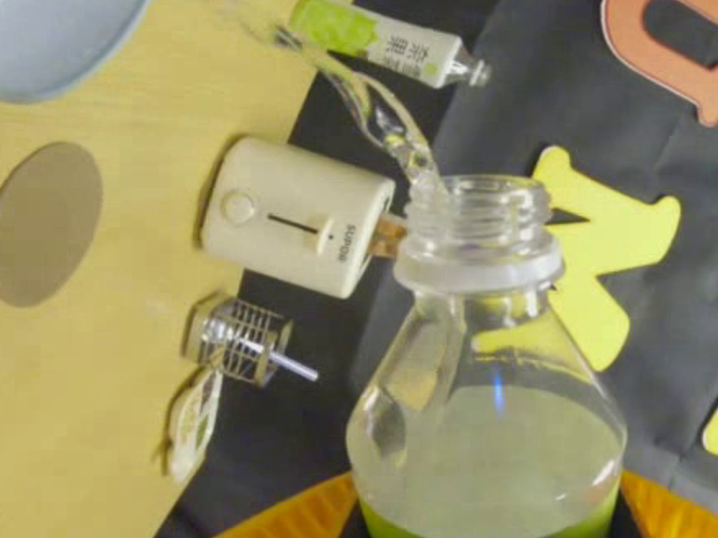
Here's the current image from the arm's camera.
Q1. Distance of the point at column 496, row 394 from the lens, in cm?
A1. about 9.4 cm

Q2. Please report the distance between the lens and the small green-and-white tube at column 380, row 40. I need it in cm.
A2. about 45.6 cm

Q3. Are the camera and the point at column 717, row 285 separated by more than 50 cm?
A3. yes

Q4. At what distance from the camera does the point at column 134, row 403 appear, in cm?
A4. about 55.8 cm

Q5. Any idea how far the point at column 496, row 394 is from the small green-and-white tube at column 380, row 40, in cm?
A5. about 45.4 cm

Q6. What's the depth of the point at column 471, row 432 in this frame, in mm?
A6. about 94 mm

